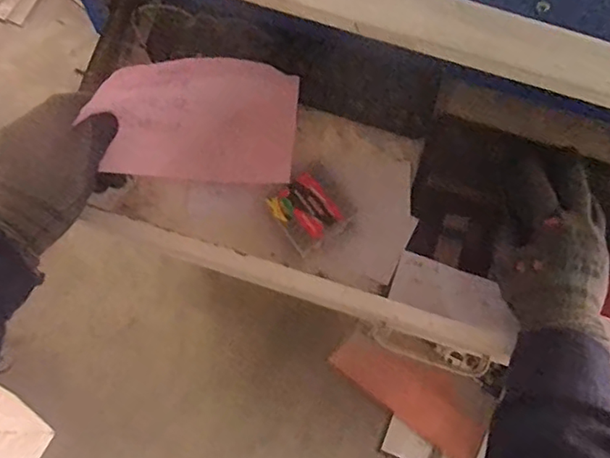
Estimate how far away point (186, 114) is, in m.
0.468
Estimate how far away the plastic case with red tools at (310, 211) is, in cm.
52.3
